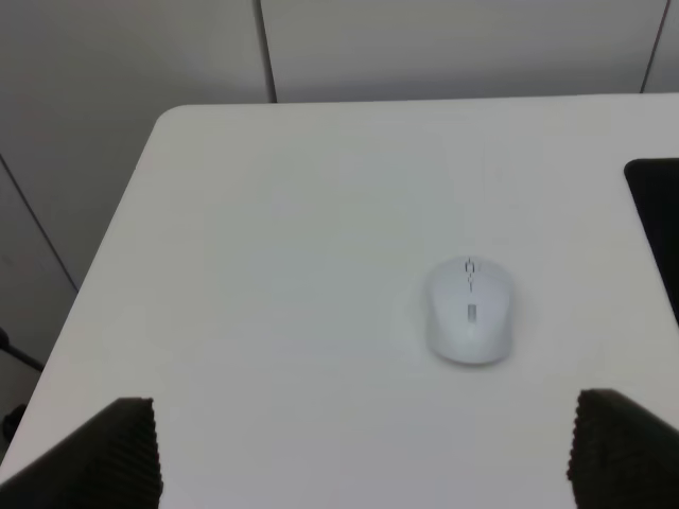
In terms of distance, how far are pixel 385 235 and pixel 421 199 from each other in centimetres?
5.3

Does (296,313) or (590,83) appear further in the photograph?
(590,83)

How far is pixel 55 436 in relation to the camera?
0.414 meters

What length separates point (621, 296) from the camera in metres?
0.478

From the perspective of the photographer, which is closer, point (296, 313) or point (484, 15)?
point (296, 313)

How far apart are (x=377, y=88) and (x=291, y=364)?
1.184ft

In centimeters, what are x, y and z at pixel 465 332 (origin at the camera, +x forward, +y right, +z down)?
(44.1, 8.7, 5.6)

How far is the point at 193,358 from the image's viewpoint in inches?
17.73

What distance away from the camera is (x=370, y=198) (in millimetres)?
555

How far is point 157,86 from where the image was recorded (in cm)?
69.4

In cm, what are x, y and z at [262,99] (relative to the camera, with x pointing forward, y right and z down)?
(70.3, -8.2, -16.5)

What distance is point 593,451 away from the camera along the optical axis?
0.354ft

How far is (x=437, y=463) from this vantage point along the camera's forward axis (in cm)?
39.5

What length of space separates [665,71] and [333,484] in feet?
1.810

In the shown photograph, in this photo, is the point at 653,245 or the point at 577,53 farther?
the point at 577,53

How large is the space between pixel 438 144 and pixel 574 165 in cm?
12.1

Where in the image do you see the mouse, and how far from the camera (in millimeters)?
(469, 310), 450 millimeters

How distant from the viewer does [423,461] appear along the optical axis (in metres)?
0.396
